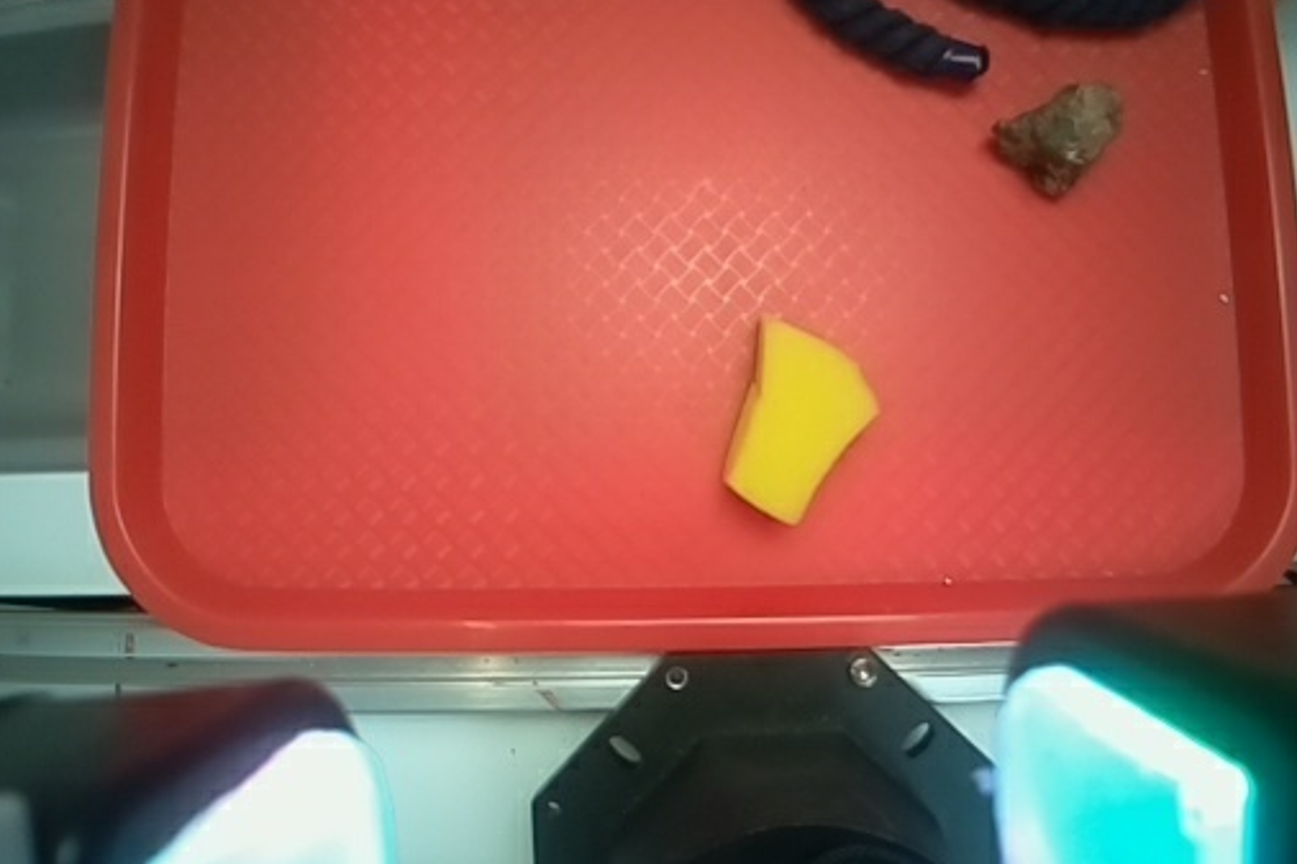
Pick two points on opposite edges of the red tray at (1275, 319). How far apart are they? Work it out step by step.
Physical span ≈ 41.4 cm
Opposite edges: (101, 229), (1295, 229)
Span in the image = 1295 - 101 = 1194 px
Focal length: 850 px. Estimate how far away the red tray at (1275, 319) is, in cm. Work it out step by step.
Depth = focal length × physical span / span in the image = 850 × 41.4 / 1194 = 29.5 cm
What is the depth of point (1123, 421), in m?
0.292
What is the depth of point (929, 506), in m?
0.290
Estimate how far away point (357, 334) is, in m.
0.291
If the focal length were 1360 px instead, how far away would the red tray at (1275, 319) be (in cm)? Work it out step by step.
Depth = focal length × physical span / span in the image = 1360 × 41.4 / 1194 = 47.2 cm
